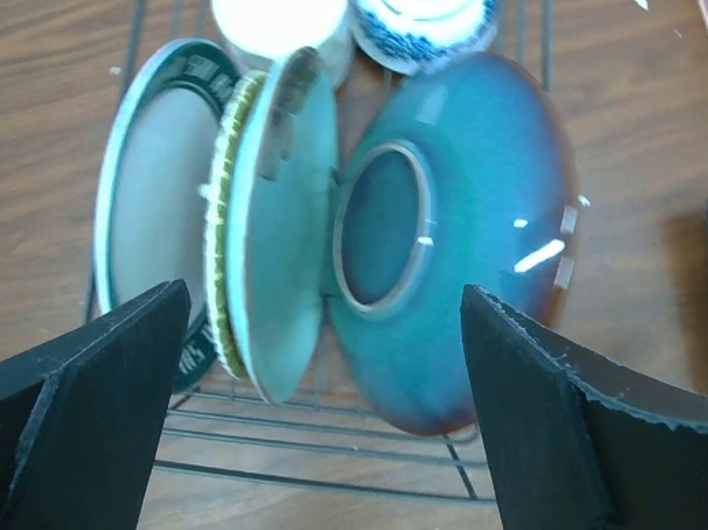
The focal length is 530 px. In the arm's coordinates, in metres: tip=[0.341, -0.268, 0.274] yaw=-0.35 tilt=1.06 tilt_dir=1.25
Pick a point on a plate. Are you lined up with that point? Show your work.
Plate: pixel (149, 209)
Going straight down, the gripper lands at: (351, 309)
Error right in the picture ≈ -0.101 m
Error up in the picture ≈ 0.049 m
Picture right, in the arm's axes = (cos(yaw), sin(yaw)) = (cos(-0.35), sin(-0.35)) = (0.939, -0.343)
Picture up, in the arm's axes = (-sin(yaw), cos(yaw)) = (0.343, 0.939)
Move = error right × picture right + error up × picture up = -0.101 × (0.939, -0.343) + 0.049 × (0.343, 0.939) = (-0.078, 0.081) m
Target = tip + move = (0.341, -0.268) + (-0.078, 0.081) = (0.263, -0.187) m
Length of the move = √((-0.078)² + 0.081²) = 0.112 m
Lined up (within 0.02 m)? 0.112 ≥ 0.02, so no
